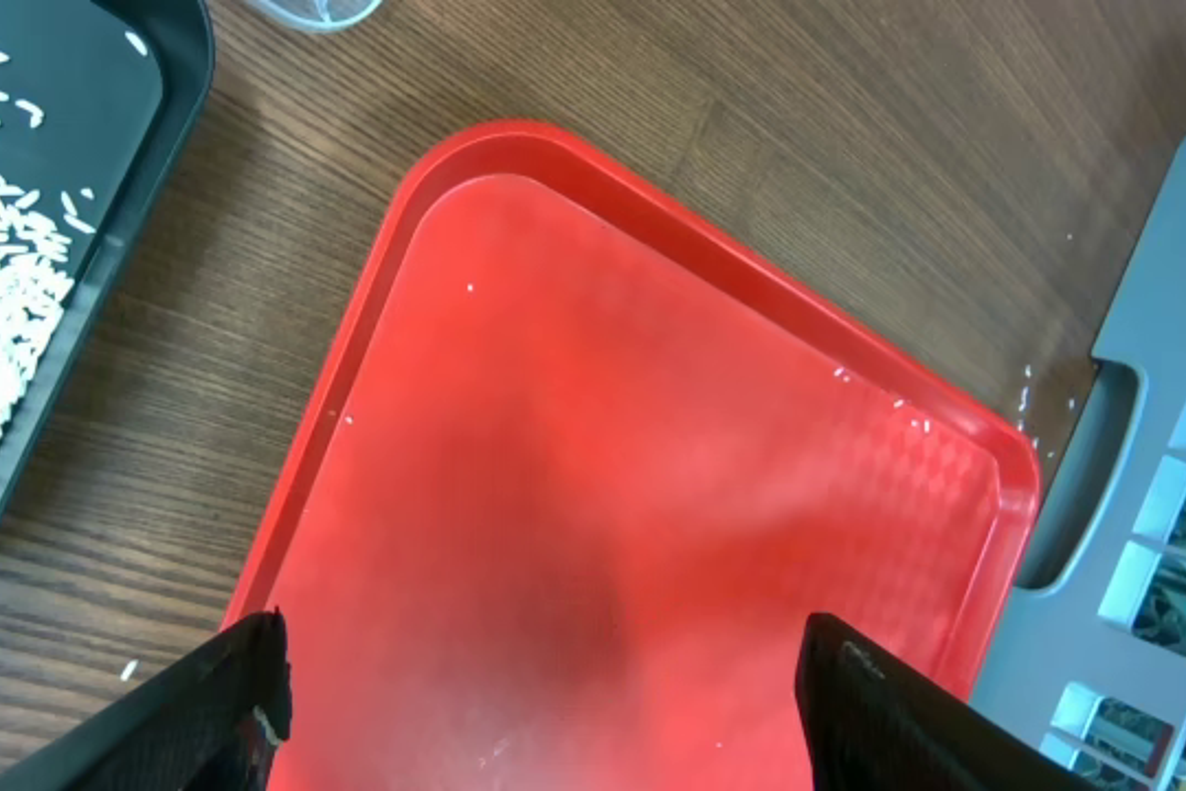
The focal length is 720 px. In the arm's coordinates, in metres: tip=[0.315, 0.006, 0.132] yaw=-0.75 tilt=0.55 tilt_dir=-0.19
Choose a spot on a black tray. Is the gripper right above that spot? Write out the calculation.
Black tray: at (148, 95)
Spot straight below the gripper: (332, 438)
Error right in the image ≈ -0.042 m
Error up in the image ≈ 0.095 m
Image right, in the arm's axes = (cos(yaw), sin(yaw)) = (cos(-0.75), sin(-0.75)) = (0.732, -0.682)
Image up, in the arm's axes = (-sin(yaw), cos(yaw)) = (0.682, 0.732)
Move = error right × image right + error up × image up = -0.042 × (0.732, -0.682) + 0.095 × (0.682, 0.732) = (0.034, 0.098) m
Goal = tip + move = (0.315, 0.006) + (0.034, 0.098) = (0.349, 0.104) m
Length of the move = √(0.034² + 0.098²) = 0.104 m
Lined up (within 0.02 m)? 0.104 ≥ 0.02, so no
